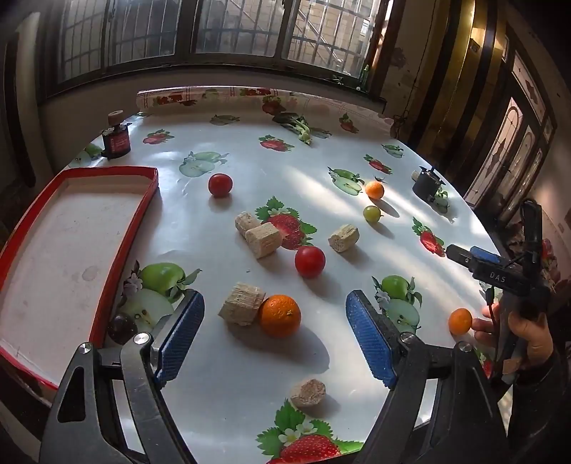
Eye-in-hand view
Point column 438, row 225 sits 14.3 in from the camera.
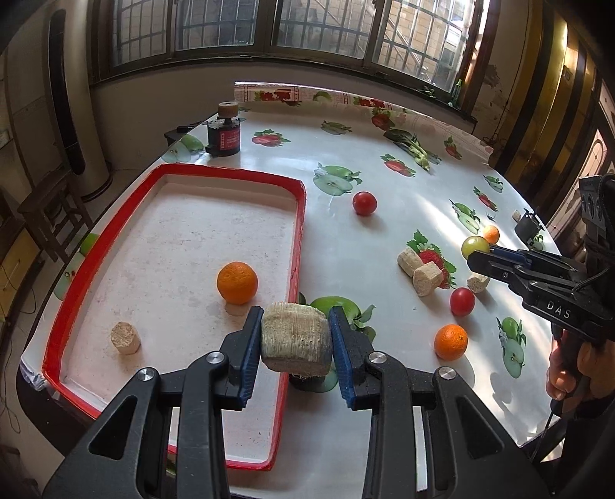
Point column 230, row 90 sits 45.8 in from the camera.
